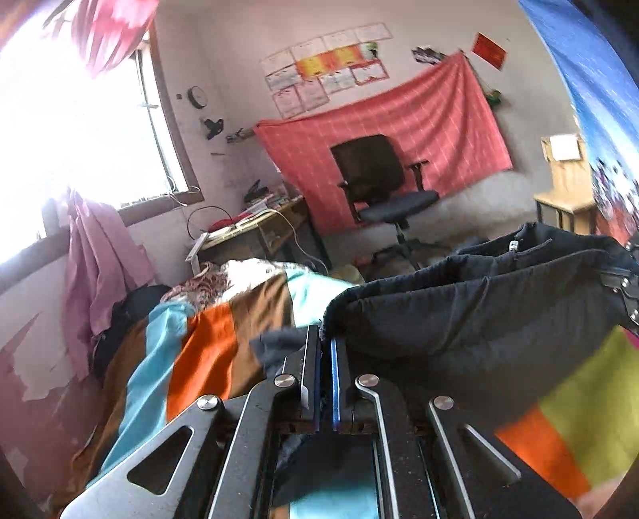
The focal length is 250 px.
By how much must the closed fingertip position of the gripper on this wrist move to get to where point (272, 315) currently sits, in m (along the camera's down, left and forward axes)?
(0.071, 0.109, 0.416)

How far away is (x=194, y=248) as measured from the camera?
2.921 feet

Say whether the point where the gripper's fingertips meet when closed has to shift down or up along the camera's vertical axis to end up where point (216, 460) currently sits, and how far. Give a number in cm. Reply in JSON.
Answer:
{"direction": "down", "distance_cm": 2.0}

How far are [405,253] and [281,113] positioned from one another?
57.02 inches

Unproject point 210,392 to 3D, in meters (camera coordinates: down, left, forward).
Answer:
(0.233, 0.207, 0.385)

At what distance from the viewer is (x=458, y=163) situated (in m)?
1.591

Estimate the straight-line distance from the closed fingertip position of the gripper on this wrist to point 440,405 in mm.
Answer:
79

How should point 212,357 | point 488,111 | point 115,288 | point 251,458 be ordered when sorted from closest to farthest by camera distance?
1. point 251,458
2. point 212,357
3. point 115,288
4. point 488,111

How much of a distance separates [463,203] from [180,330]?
205.2 centimetres

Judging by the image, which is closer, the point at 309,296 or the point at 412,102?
the point at 309,296

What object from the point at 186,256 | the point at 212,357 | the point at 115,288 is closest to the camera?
the point at 212,357

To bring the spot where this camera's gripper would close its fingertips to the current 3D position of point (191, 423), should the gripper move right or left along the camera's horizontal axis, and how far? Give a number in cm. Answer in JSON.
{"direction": "left", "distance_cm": 3.7}

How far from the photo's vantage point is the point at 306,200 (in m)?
1.817

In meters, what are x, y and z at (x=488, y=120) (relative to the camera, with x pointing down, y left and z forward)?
(-1.238, -1.401, 1.402)

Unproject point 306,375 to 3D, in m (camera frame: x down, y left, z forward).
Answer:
(0.039, 0.005, 0.083)

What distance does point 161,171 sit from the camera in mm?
1043

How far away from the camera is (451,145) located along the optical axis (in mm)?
1544

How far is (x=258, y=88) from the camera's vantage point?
1591 millimetres

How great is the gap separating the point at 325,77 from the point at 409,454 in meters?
2.143

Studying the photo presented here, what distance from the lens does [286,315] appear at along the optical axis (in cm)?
53.8

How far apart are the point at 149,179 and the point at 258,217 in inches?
26.01

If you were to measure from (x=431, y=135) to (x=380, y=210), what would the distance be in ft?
2.823

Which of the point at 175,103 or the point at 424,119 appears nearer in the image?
the point at 175,103

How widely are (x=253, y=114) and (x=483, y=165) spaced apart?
196.0 cm

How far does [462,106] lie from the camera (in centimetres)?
139.7

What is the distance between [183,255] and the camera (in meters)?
0.947

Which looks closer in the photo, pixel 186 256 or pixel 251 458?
pixel 251 458
